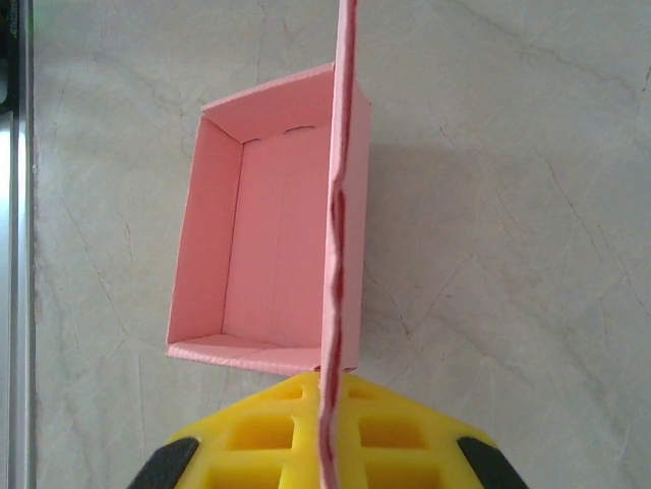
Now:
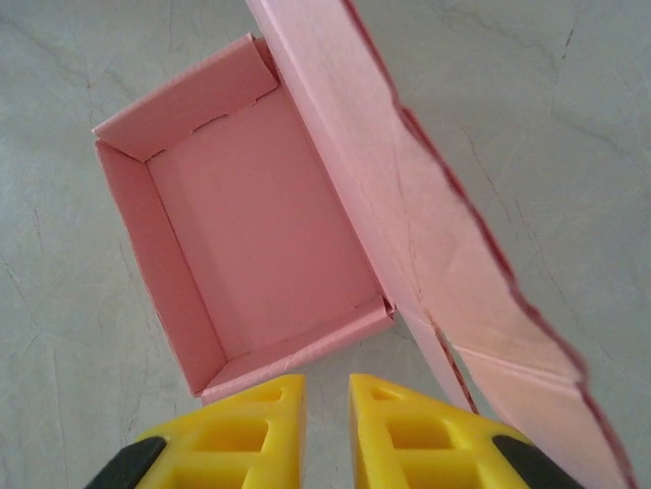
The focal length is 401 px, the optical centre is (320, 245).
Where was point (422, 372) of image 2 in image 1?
[505, 390]
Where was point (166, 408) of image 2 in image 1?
hidden
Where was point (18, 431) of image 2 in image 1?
[102, 431]
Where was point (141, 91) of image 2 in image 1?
hidden
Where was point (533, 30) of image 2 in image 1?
[612, 64]
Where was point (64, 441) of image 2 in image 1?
[145, 443]
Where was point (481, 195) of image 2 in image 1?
[563, 219]
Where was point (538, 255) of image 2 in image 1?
[624, 278]
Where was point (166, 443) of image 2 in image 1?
on the gripper
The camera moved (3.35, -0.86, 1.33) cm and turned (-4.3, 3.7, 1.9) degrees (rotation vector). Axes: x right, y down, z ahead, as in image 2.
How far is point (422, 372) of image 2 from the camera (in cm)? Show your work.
In image 1: (505, 390)
Lens distortion: small
With the camera's turn undone = (505, 390) rotated by (4.3, -3.7, -1.9) degrees = (475, 348)
Parallax in x = 475 - 422 = 53 px
Pixels from centre = 475 - 320 = 155 px
Depth = (focal length × move right - pixels from centre × move ahead) / parallax = (401 × 3.35 - 155 × 1.33) / 53 = (1343.35 - 206.15) / 53 = 1137.2 / 53 = 21.5 cm
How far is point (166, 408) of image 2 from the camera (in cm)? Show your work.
In image 1: hidden, so can't triangulate
Estimated depth ≈ 23.9 cm
